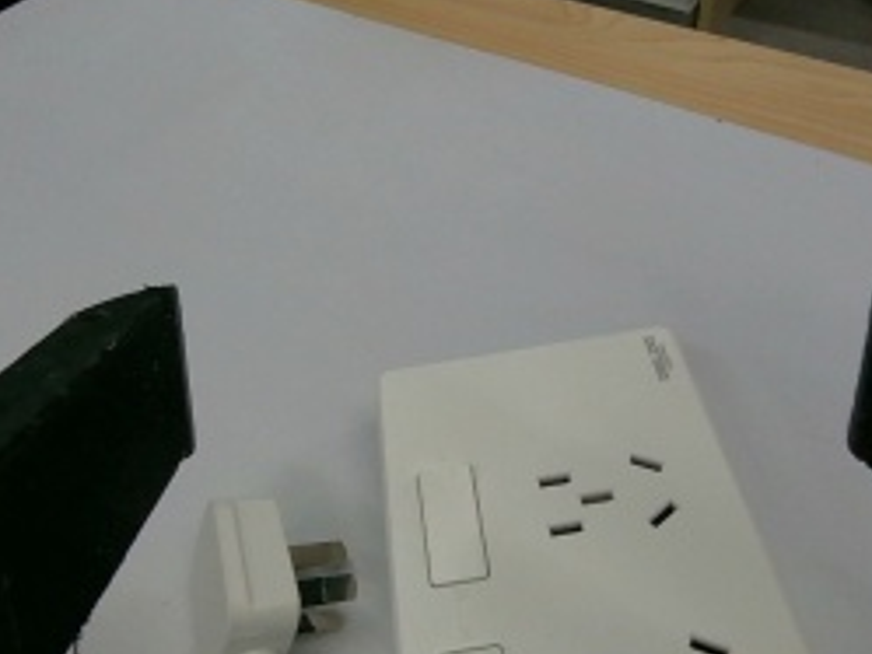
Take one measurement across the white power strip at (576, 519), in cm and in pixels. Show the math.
True size ≈ 8.5 cm
Endpoints: (389, 536), (745, 505)
Size in the image = √((745 - 389)² + (536 - 505)²) = 357 px
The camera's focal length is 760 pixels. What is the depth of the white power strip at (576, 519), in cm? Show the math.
Depth = focal length · true size / size in the image = 760 · 8.5 / 357 = 18.1 cm
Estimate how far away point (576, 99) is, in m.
0.338
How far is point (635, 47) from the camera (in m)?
0.399
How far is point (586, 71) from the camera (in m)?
0.387
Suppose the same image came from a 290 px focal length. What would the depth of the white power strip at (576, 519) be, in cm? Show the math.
Depth = focal length · true size / size in the image = 290 · 8.5 / 357 = 6.9 cm
